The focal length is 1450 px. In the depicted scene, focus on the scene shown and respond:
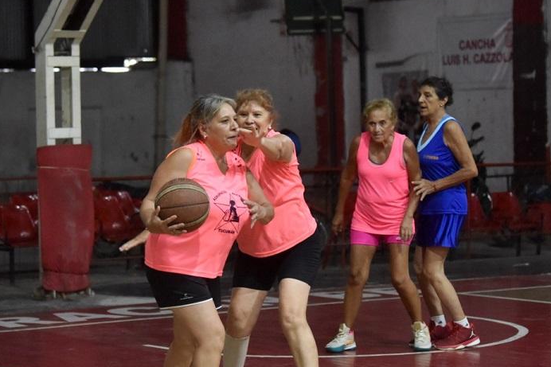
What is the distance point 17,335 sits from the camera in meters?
12.8

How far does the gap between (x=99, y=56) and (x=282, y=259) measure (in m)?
22.7

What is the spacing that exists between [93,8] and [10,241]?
367cm

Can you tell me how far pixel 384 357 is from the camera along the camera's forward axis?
1100cm

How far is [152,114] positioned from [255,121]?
2329 cm

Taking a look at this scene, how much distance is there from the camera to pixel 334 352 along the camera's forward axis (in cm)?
1121

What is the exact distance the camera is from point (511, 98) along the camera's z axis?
24462 mm

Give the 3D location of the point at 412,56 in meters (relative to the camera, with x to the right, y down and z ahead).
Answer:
(2.48, -2.30, 26.28)

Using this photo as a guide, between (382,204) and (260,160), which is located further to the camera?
(382,204)

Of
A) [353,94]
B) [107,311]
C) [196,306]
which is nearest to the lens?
[196,306]

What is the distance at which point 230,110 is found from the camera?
7.81 meters

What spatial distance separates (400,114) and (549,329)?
1404 cm

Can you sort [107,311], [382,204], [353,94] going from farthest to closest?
[353,94] → [107,311] → [382,204]

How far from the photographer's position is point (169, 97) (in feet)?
103

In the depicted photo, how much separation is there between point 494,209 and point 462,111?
601 centimetres

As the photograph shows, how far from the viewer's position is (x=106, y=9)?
3042cm

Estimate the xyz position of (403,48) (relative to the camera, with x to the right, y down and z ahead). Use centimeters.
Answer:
(233, -247, 2648)

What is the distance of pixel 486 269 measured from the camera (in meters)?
18.0

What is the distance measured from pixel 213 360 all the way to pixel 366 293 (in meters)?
7.84

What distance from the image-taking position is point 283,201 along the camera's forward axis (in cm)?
871

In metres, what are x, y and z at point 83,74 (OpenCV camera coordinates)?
(-4.05, -2.30, 30.43)

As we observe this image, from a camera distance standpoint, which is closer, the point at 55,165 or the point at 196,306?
the point at 196,306

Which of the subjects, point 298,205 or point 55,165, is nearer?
point 298,205
